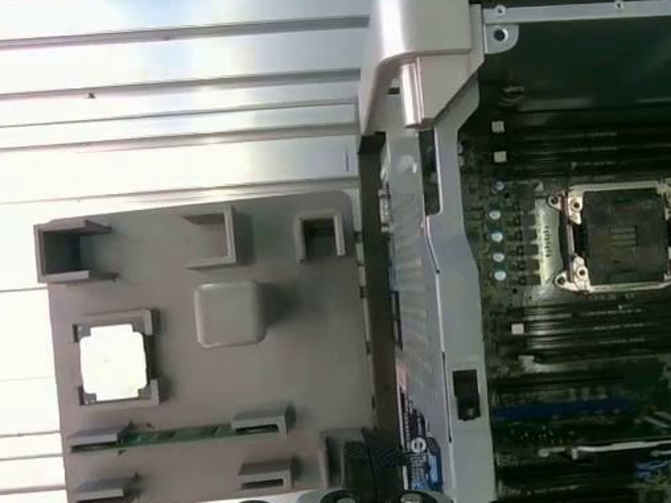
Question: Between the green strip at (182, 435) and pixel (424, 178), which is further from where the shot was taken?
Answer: green strip at (182, 435)

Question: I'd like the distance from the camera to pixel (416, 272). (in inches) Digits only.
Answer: 9.9

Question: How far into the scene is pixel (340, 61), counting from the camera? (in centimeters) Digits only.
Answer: 38.4

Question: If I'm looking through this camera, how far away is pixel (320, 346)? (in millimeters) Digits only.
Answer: 366

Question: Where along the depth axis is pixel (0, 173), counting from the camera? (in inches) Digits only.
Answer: 14.8

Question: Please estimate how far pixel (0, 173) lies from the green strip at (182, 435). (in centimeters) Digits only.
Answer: 22.8

